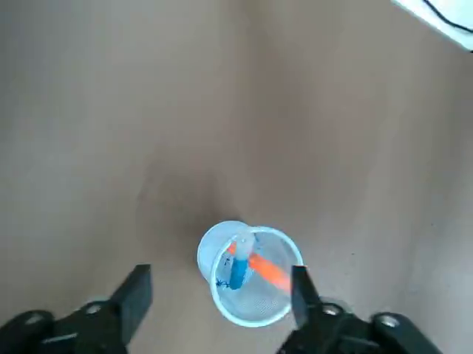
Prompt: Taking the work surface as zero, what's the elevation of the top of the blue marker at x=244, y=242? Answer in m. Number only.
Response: 0.068

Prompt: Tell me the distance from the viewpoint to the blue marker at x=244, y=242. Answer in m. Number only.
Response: 0.292

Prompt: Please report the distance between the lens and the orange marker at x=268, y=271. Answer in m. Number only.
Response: 0.295

